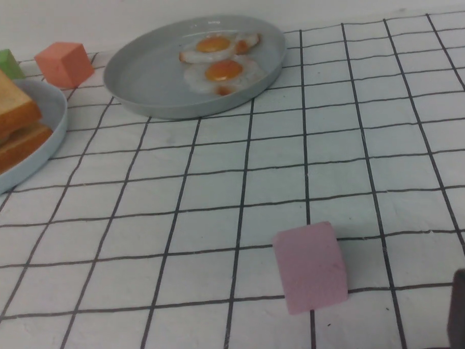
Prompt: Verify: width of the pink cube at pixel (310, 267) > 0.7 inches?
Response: Yes

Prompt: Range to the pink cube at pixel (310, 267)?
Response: 24.5 centimetres

